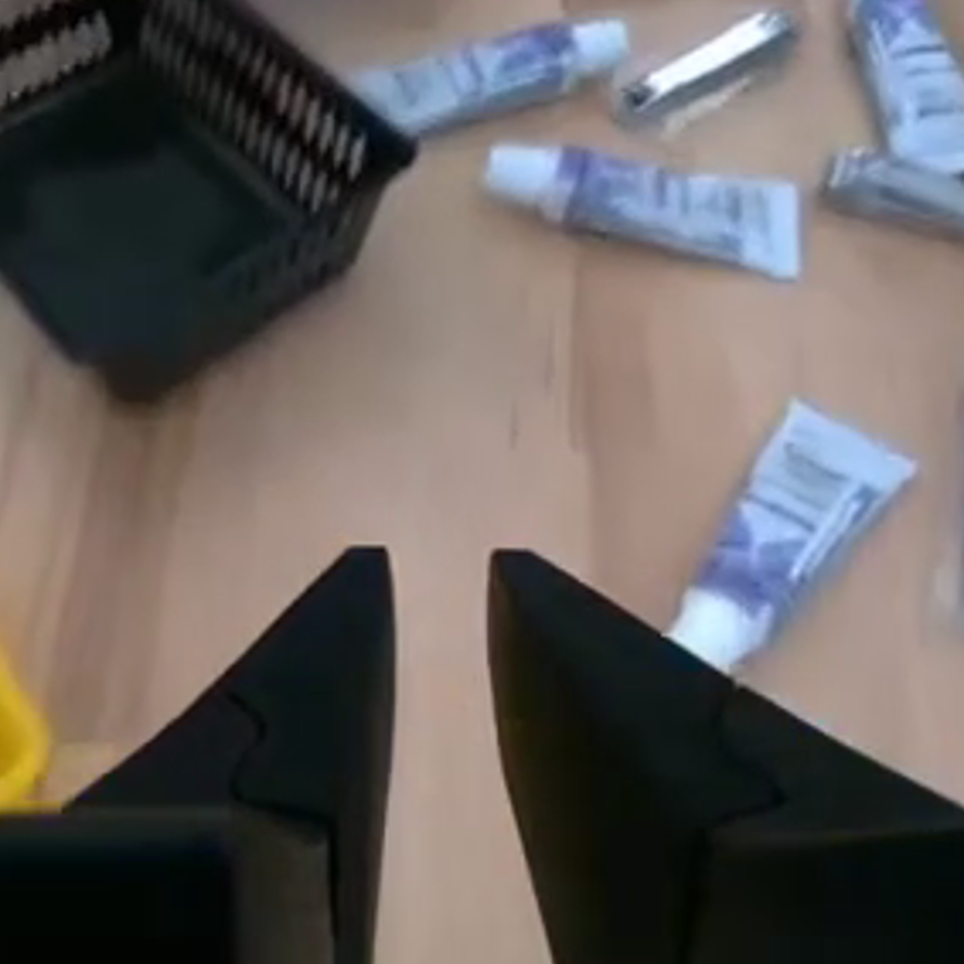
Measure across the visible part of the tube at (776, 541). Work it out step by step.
Actual size ≈ 2.7 cm
Opposite edges: (731, 514), (824, 571)
Size in pixels = √((824 − 731)² + (571 − 514)²) = 109 px
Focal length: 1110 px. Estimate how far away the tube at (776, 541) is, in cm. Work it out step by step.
Depth = focal length × actual size / size in pixels = 1110 × 2.7 / 109 = 27.5 cm
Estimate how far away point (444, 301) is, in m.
0.34
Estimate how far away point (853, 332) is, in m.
0.33
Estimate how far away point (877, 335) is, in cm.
33.3
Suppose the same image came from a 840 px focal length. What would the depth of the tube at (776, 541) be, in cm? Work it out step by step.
Depth = focal length × actual size / size in pixels = 840 × 2.7 / 109 = 20.8 cm
